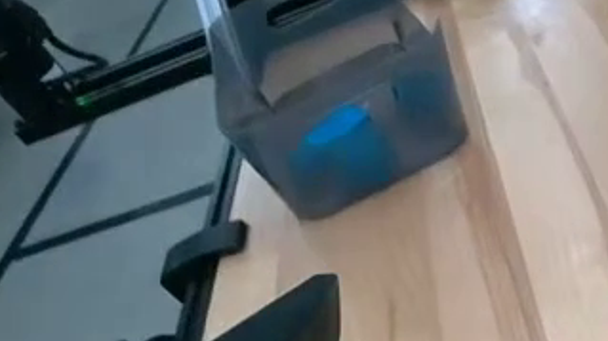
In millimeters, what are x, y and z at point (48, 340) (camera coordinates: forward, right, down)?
(1965, -733, 502)

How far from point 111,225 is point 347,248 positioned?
6.838 ft

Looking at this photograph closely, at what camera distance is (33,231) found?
256.5 centimetres

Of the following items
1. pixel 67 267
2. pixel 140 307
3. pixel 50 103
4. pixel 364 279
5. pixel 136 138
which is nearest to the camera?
pixel 364 279

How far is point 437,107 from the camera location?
0.354m

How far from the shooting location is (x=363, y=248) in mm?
351

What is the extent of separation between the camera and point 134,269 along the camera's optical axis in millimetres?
2041

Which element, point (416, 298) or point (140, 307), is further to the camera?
point (140, 307)

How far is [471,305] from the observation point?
0.285 metres

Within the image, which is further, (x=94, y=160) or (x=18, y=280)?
(x=94, y=160)

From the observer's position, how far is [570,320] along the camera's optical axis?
0.252 metres

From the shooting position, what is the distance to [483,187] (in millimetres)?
340

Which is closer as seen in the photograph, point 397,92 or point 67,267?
point 397,92

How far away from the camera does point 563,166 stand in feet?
1.057

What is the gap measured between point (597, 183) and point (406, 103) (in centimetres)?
11.4

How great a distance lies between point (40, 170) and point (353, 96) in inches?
114.22

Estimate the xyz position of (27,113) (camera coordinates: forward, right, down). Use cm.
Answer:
(69.2, -27.4, -5.7)

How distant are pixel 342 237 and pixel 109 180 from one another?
2.370m

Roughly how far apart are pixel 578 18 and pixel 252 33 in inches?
9.67

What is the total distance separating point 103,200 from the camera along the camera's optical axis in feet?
8.158

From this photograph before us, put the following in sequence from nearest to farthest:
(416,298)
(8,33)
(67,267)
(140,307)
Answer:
(416,298) → (8,33) → (140,307) → (67,267)

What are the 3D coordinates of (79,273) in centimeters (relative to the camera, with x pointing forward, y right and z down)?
(217.7, -71.6, 34.0)

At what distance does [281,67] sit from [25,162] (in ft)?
9.532
